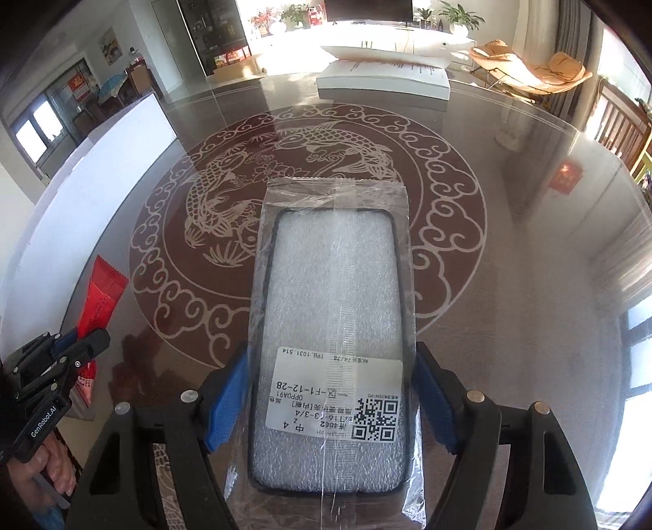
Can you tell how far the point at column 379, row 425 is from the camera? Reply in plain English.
Along the camera's viewing axis, the point at column 379, row 425 is 0.10 m out.
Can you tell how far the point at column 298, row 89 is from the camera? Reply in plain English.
Along the camera's viewing axis, the point at column 298, row 89 is 0.34 m out.
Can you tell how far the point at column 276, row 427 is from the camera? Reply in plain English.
Along the camera's viewing axis, the point at column 276, row 427 is 0.10 m out.
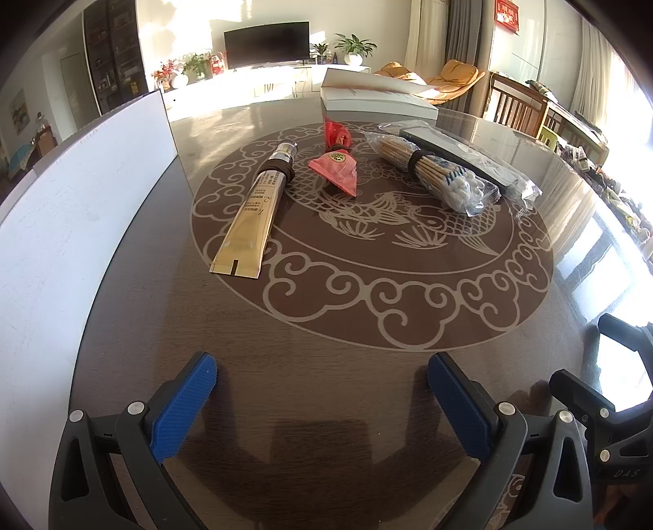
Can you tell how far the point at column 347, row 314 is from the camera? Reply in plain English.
Along the camera's viewing axis, the point at column 347, row 314 is 0.13 m out.
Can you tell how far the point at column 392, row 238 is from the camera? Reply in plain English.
Along the camera's viewing axis, the point at column 392, row 238 is 0.17 m out.
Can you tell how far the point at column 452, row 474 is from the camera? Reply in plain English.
Along the camera's viewing axis, the point at column 452, row 474 is 0.08 m out.
